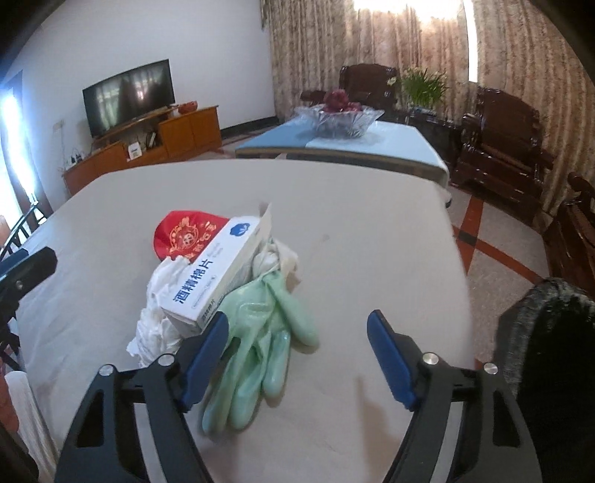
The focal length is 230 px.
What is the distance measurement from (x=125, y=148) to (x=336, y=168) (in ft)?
8.98

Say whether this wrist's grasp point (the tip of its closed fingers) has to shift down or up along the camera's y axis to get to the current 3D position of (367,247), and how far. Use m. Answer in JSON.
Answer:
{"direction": "up", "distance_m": 0.042}

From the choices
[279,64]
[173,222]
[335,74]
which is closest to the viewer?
[173,222]

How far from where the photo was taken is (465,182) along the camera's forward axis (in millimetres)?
1472

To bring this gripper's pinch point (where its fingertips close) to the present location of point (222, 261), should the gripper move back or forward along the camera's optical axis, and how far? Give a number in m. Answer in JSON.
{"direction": "forward", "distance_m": 0.023}

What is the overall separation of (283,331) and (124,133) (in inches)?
119.51

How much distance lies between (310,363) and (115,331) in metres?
0.20

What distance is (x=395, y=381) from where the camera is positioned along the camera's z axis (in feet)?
0.23

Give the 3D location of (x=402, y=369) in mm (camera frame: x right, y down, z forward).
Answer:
(38, 42, 69)

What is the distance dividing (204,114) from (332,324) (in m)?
3.08

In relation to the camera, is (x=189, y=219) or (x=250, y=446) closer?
(x=250, y=446)

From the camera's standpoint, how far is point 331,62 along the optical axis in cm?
228.5

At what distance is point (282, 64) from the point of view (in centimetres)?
275.7

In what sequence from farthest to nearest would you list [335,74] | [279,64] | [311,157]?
1. [279,64]
2. [335,74]
3. [311,157]

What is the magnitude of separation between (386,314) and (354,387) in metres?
0.07

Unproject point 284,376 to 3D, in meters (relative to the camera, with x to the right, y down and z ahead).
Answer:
(-0.009, 0.082, 0.136)

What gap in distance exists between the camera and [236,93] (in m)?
2.80

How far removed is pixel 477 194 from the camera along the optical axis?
1388mm

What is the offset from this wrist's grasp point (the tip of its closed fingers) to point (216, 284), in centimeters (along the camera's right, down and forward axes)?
(-5.2, -1.6, 0.7)

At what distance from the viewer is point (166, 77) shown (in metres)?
1.80

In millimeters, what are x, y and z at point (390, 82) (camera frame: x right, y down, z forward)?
(796, -1479, 1448)

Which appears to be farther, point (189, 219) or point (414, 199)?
point (414, 199)

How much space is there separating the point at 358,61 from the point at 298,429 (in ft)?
10.63

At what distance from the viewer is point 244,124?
3192mm

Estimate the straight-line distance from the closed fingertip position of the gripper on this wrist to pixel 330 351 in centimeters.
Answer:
4.9

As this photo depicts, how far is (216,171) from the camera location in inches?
17.87

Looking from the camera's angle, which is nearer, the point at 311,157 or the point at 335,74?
the point at 311,157
